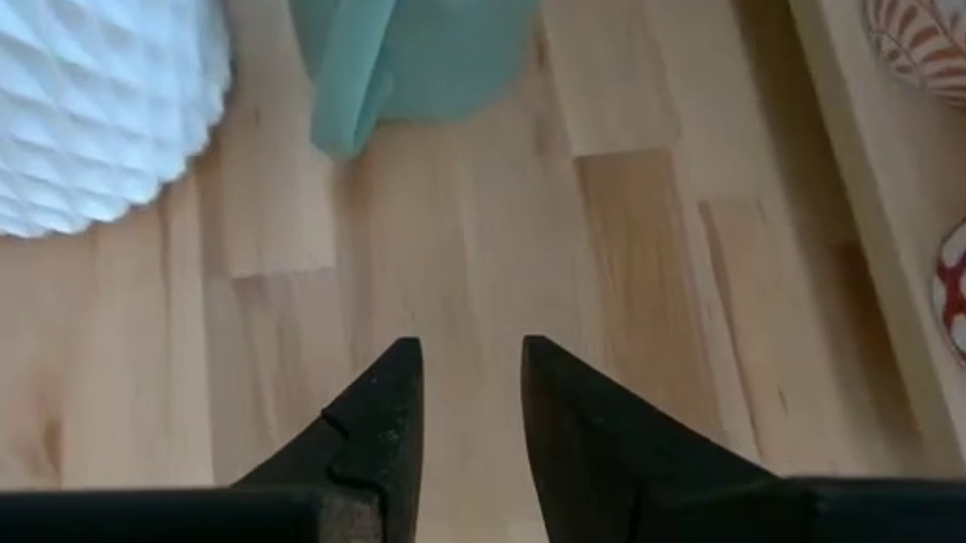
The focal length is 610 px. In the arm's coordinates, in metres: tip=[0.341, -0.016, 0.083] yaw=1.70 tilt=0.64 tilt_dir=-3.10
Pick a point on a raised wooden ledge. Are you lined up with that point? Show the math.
Raised wooden ledge: at (861, 126)
Where the gripper would land if it went straight down: (433, 395)
Offset right in the picture ≈ 0.127 m
Offset up in the picture ≈ 0.079 m
Picture right, in the arm's axes = (cos(yaw), sin(yaw)) = (cos(1.70), sin(1.70)) = (-0.129, 0.992)
Picture up, in the arm's axes = (-sin(yaw), cos(yaw)) = (-0.992, -0.129)
Move = offset right · picture right + offset up · picture up = 0.127 · (-0.129, 0.992) + 0.079 · (-0.992, -0.129) = (-0.095, 0.116) m
New position = tip + move = (0.341, -0.016) + (-0.095, 0.116) = (0.246, 0.100) m
Length of the move = √((-0.095)² + 0.116²) = 0.150 m
Lined up (within 0.02 m)? 0.150 ≥ 0.02, so no
